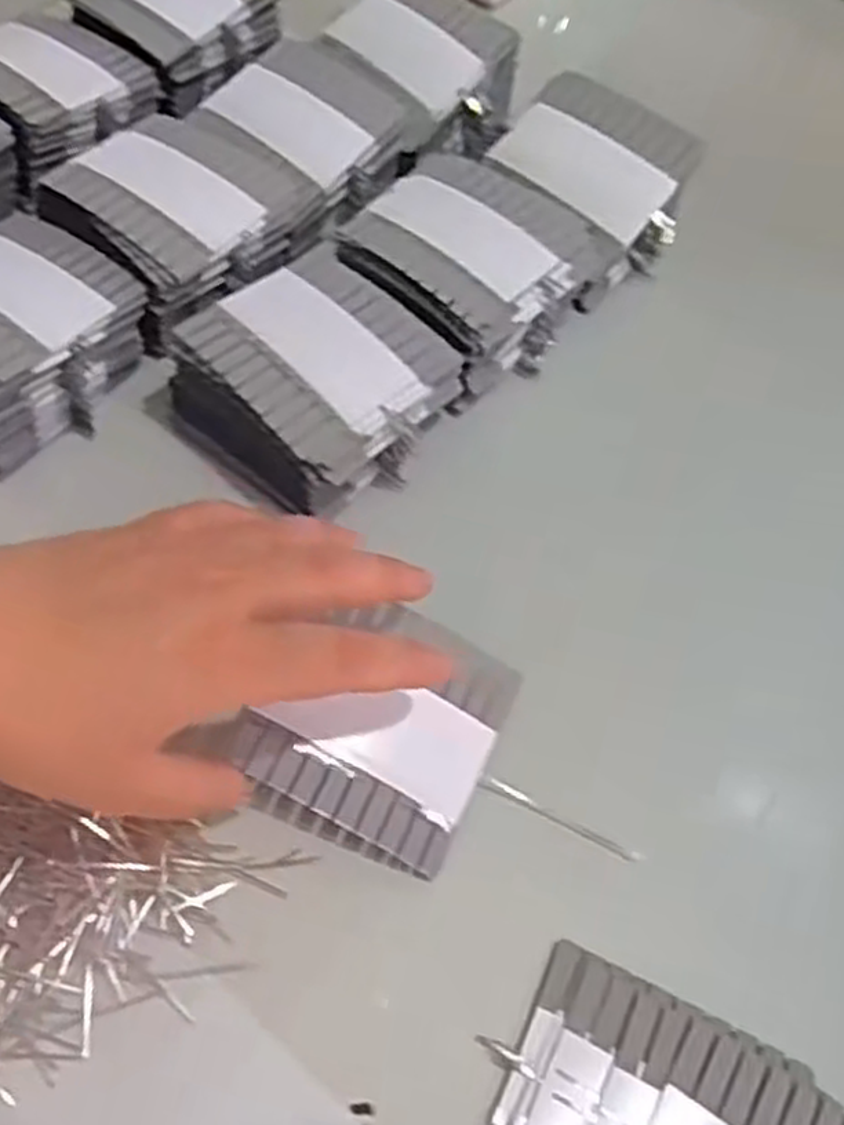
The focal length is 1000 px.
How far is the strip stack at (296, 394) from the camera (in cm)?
40.9
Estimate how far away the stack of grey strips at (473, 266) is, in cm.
44.3
